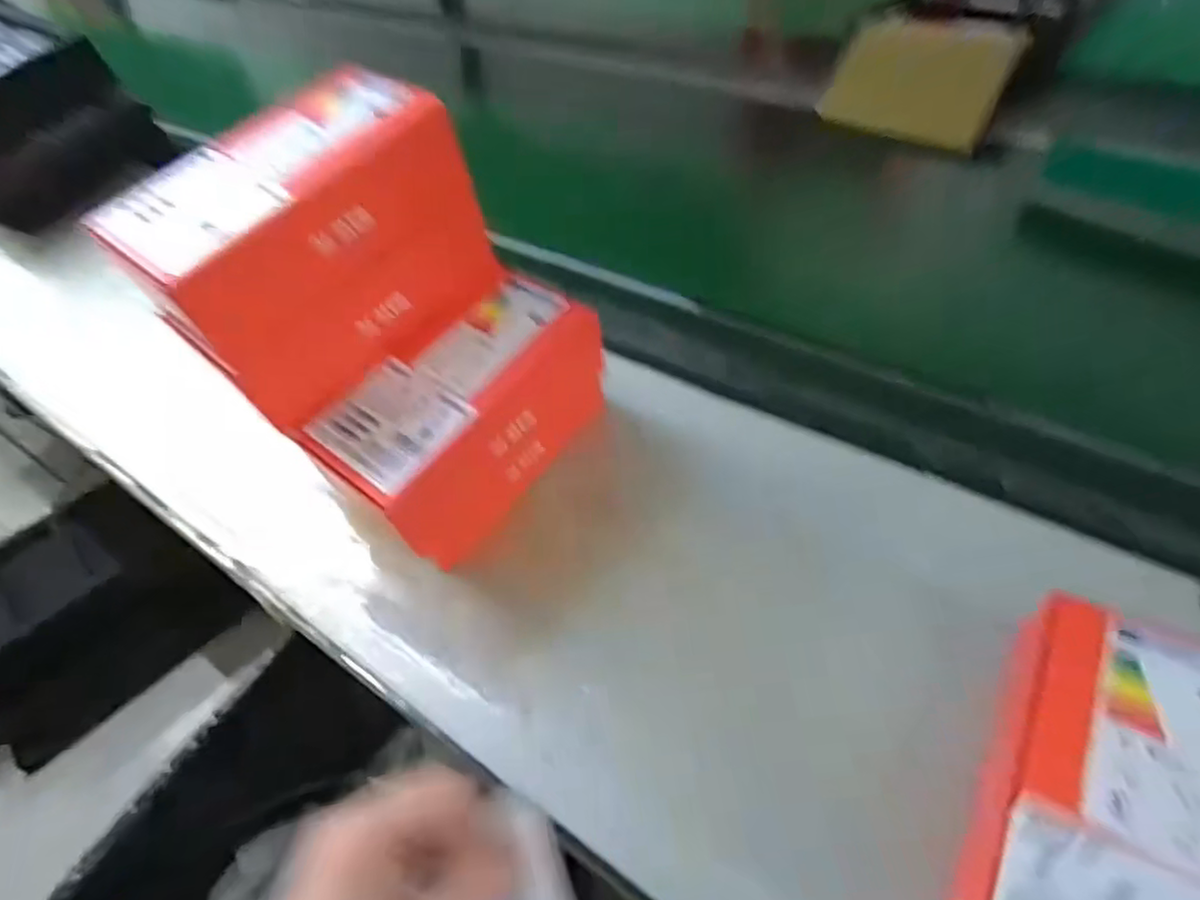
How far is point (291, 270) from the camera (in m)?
0.339
